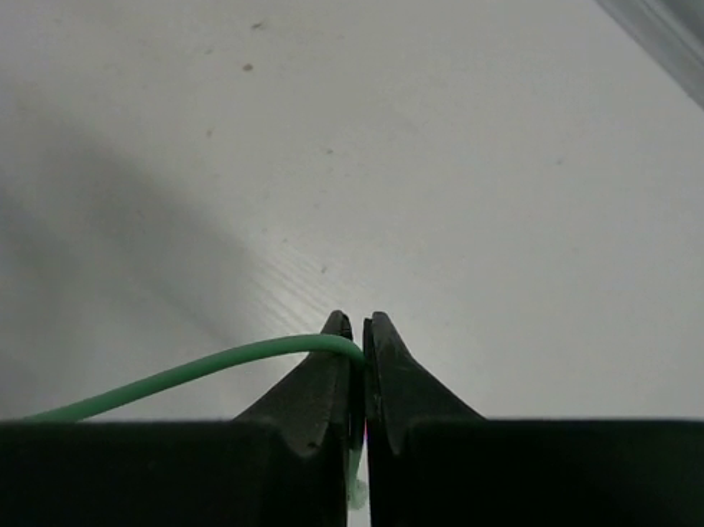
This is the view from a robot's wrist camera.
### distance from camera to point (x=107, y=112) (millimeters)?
Depth: 318mm.

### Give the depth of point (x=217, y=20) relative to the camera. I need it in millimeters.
The depth is 331mm.

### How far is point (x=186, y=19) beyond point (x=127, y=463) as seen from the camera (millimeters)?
Point (x=186, y=19) is 294mm farther back.

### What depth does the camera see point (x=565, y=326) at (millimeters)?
390mm from the camera.

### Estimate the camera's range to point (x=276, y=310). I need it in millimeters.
About 343mm from the camera.

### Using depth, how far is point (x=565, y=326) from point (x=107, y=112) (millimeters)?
Straight line: 323mm.

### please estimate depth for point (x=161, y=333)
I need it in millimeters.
I'd estimate 328mm.

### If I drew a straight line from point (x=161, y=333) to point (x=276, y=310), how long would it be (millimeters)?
Looks like 67mm.

